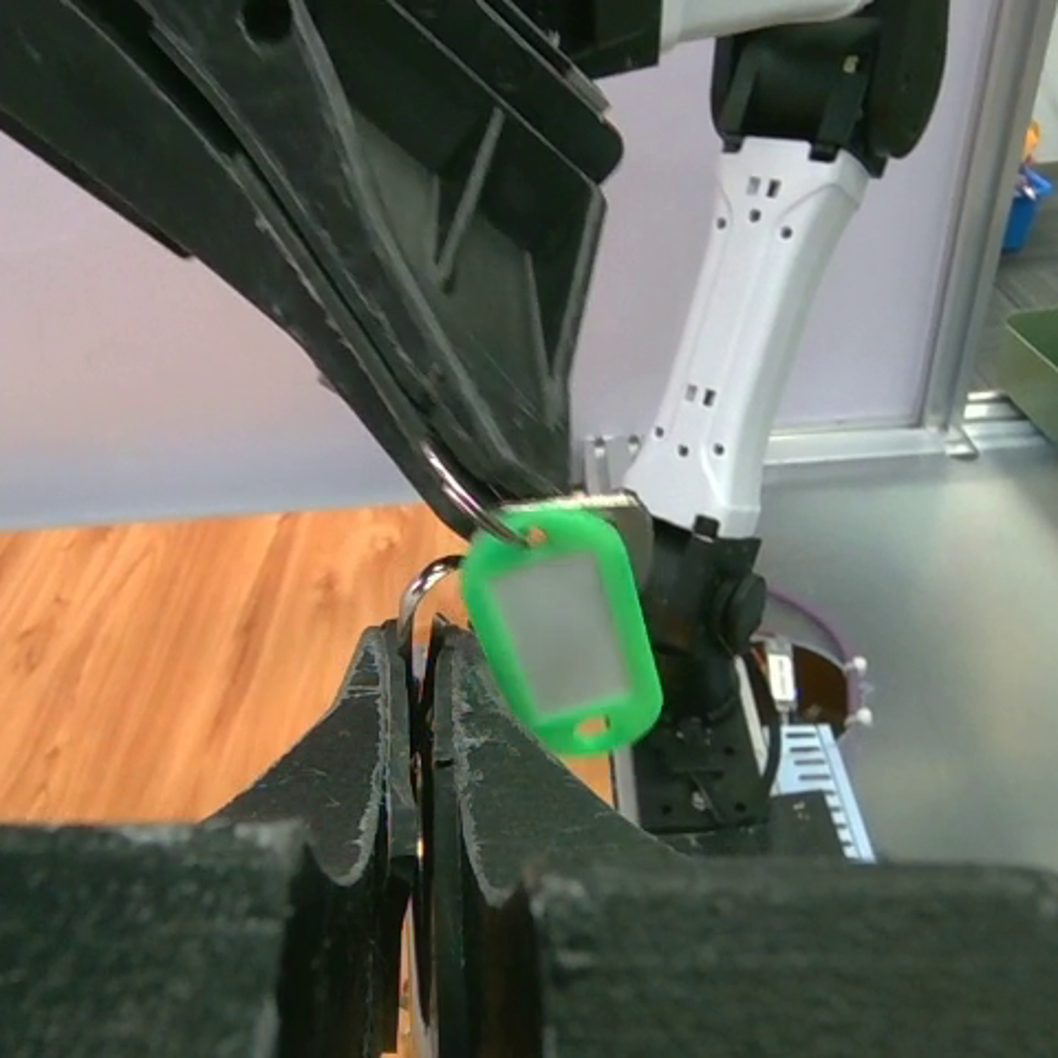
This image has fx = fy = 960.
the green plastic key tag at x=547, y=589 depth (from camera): 117mm.
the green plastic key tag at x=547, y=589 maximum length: 32mm.
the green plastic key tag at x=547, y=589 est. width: 20mm.
